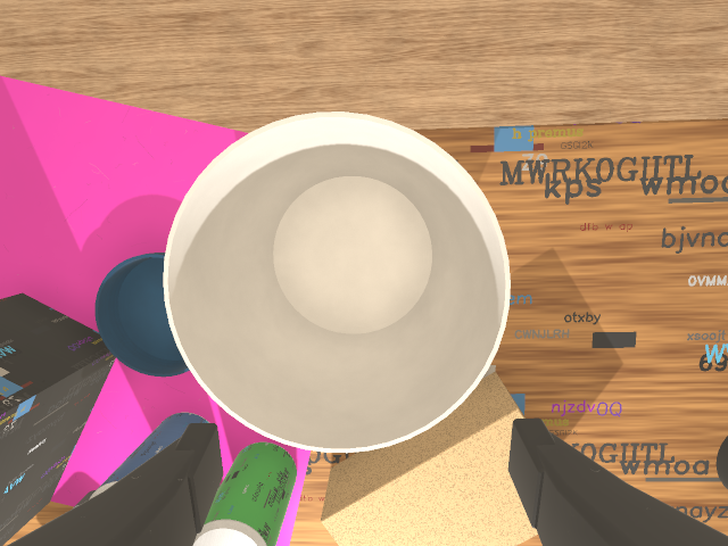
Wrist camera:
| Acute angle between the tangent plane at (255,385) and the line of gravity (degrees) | 3° |
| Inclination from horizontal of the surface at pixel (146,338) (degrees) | 0° |
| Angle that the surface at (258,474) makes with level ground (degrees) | 90° |
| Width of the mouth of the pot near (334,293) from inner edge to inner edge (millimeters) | 203 mm |
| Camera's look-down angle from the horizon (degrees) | 80° |
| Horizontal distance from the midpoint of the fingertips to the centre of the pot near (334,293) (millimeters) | 26 mm |
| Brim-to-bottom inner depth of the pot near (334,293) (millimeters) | 156 mm |
